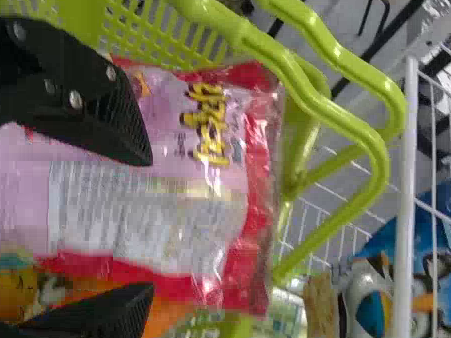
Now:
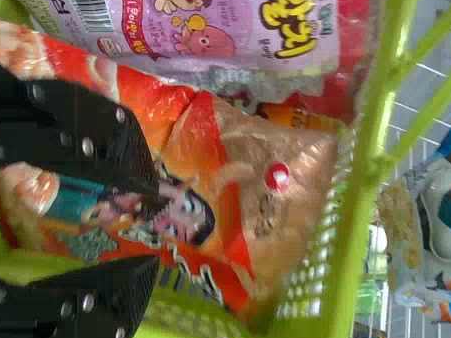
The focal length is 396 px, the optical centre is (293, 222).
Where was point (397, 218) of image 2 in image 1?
[319, 310]
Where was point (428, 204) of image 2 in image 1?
[348, 303]
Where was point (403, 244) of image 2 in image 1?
out of view
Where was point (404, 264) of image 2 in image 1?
out of view
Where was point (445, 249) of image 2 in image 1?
out of view
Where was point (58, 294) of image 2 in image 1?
on the gripper
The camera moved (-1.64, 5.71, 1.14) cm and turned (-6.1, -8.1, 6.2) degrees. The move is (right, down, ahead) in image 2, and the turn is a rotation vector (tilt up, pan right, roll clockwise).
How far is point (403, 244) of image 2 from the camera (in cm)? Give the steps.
Same point in image 1: out of view, so can't triangulate
Estimated depth ≈ 47.0 cm
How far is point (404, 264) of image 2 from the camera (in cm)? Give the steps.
Same point in image 1: out of view, so can't triangulate
Estimated depth ≈ 46.4 cm
